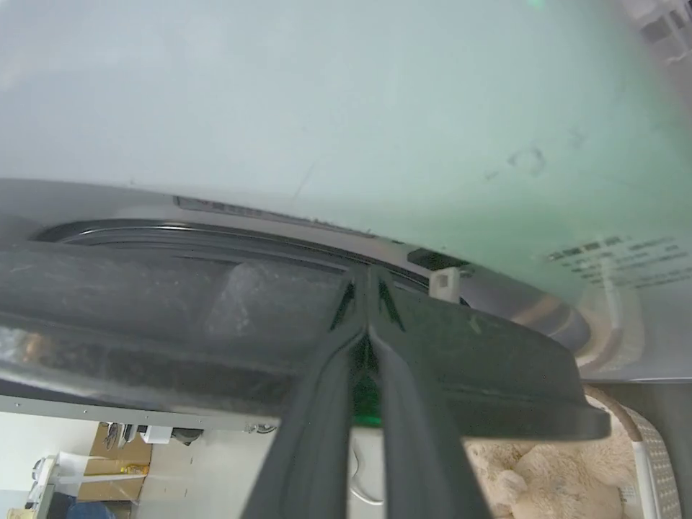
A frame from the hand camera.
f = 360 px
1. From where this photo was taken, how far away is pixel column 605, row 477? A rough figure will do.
I'd estimate 40 cm.
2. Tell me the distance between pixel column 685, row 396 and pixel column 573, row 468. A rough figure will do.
My estimate is 16 cm.
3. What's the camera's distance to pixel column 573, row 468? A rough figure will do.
Roughly 42 cm from the viewpoint.
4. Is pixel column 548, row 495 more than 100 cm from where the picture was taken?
nope
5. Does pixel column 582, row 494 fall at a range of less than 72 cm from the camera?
yep
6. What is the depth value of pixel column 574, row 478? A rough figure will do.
The camera is 41 cm from pixel column 574, row 478.
